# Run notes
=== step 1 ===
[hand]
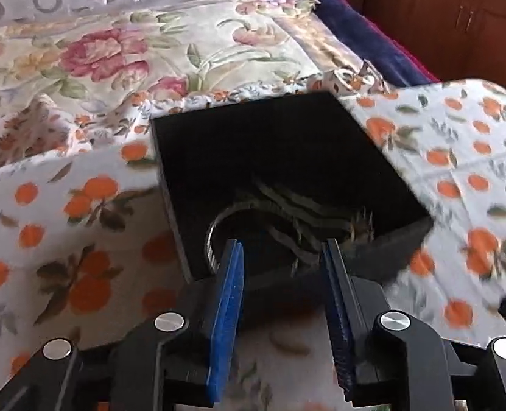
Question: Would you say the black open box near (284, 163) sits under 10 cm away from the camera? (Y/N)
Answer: N.

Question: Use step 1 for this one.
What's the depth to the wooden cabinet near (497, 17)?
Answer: The wooden cabinet near (497, 17) sits about 103.6 cm away.

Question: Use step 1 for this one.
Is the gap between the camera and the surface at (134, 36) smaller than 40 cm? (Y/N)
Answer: N.

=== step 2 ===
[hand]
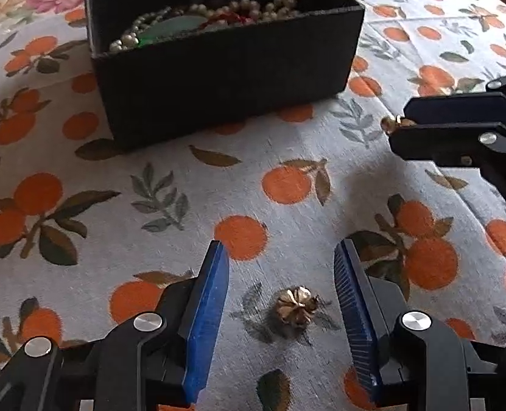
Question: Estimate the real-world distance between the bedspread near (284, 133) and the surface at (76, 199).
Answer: That's roughly 10.6 cm.

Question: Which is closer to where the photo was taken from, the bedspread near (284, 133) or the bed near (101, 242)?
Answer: The bed is closer to the camera.

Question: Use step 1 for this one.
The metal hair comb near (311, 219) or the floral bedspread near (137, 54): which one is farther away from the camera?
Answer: My answer is the floral bedspread.

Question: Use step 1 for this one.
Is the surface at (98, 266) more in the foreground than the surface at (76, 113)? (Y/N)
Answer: Y.

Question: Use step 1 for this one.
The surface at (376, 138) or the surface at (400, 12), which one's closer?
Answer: Pretty sure it's the surface at (376, 138).

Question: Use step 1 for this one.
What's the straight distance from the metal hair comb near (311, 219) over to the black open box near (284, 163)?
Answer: Estimated: 5.0 cm.

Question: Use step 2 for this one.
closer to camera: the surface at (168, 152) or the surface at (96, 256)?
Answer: The surface at (96, 256) is closest.

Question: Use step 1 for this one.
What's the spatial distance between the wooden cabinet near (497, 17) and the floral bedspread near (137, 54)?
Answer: Approximately 125.7 cm.

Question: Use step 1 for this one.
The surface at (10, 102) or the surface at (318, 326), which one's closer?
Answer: The surface at (318, 326) is in front.

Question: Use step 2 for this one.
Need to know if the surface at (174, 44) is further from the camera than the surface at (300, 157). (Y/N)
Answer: N.

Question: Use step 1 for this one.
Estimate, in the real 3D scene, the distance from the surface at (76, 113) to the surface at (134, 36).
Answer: About 38.6 cm apart.

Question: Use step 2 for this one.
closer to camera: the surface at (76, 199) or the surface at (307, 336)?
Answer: Closer: the surface at (307, 336)

